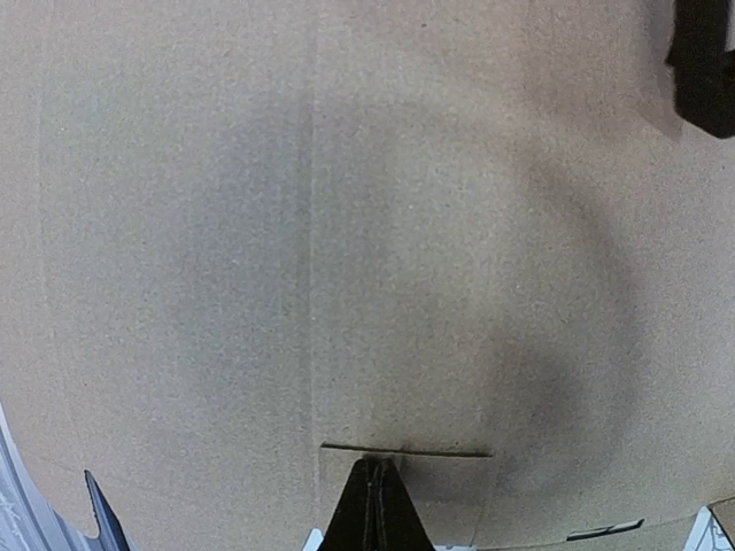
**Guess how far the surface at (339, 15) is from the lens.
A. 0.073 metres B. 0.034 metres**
A

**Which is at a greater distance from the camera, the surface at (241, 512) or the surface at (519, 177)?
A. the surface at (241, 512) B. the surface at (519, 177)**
A

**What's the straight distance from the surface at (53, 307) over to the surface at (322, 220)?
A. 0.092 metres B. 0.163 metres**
A

